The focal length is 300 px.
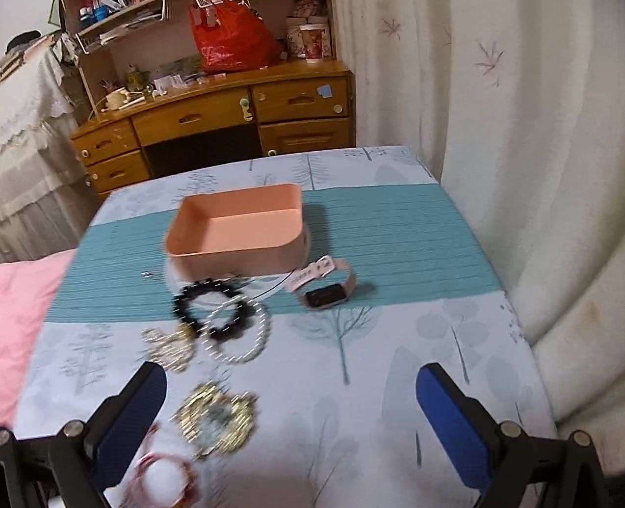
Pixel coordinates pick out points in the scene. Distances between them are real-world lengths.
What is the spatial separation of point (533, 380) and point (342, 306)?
0.23 meters

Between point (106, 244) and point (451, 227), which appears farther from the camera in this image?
point (106, 244)

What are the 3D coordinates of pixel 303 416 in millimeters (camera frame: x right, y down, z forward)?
(-6, 144, 238)

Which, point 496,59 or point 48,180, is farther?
point 48,180

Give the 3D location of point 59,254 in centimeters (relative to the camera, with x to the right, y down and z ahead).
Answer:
(-73.3, -1.4, 64.4)

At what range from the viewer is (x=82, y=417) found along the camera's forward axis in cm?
22.8

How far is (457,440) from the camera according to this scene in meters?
0.07

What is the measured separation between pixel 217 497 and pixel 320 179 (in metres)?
0.47

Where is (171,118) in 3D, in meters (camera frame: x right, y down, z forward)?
(-0.523, -0.527, 0.968)

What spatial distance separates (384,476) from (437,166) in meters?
0.55

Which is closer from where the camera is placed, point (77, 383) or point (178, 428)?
point (178, 428)

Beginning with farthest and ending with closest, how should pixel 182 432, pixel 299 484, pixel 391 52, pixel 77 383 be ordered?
pixel 391 52 > pixel 77 383 > pixel 182 432 > pixel 299 484

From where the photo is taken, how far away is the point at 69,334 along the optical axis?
0.31 m

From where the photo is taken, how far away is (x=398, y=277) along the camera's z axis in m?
0.34

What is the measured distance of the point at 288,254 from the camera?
34.1 centimetres

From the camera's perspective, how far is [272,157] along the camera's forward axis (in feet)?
1.89

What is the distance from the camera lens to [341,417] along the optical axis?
0.23 meters

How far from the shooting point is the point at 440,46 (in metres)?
0.41

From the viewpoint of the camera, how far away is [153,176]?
1.15m

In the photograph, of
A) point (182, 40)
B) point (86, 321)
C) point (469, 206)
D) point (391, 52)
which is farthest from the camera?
point (182, 40)

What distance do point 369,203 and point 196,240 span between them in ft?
0.86

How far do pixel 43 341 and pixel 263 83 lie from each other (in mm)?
979

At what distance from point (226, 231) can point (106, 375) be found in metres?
0.26
